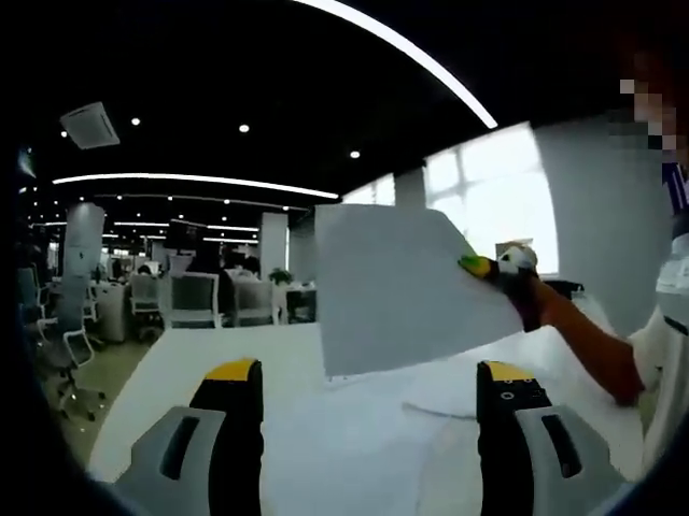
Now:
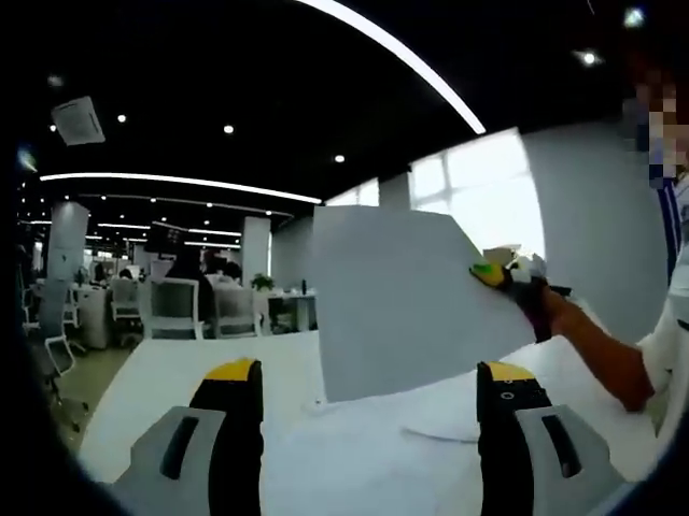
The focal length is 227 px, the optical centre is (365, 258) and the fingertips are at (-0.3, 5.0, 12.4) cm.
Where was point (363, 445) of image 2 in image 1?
[366, 416]
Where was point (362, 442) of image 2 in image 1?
[365, 413]
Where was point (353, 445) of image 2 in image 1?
[357, 415]
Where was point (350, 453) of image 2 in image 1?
[353, 422]
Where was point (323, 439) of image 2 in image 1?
[328, 414]
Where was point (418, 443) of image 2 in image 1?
[418, 418]
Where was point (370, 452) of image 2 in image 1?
[373, 421]
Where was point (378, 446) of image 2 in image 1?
[380, 417]
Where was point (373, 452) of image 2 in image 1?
[375, 421]
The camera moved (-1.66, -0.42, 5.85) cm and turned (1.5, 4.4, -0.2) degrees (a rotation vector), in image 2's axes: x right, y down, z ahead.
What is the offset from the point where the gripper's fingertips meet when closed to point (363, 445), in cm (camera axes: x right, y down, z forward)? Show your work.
In image 1: (366, 416)
Lens distortion: too large to triangulate
Depth ≈ 24.7 cm
Right of the camera ≈ -0.3 cm
Down from the camera ≈ 27.3 cm
Offset = (right, down, depth) - fingertips = (-0.3, 27.3, 24.7) - (-0.3, 5.0, 12.4) = (0.0, 22.3, 12.3) cm
Between the fingers? no
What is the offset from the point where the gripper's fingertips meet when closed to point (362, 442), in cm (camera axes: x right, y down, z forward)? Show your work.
In image 1: (365, 413)
Lens distortion: too large to triangulate
Depth ≈ 25.4 cm
Right of the camera ≈ -0.4 cm
Down from the camera ≈ 27.3 cm
Offset = (right, down, depth) - fingertips = (-0.4, 27.3, 25.4) - (-0.3, 5.0, 12.4) = (-0.1, 22.3, 13.0) cm
Between the fingers? no
